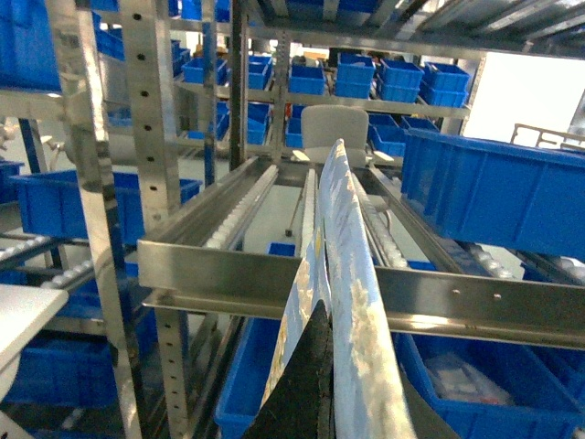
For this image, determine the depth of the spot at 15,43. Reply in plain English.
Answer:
Depth: 0.547 m.
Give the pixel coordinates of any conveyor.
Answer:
242,206
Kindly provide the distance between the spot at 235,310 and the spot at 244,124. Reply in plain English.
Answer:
That's roughly 0.771 m.
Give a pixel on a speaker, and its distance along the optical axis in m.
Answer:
I can't spot any speaker.
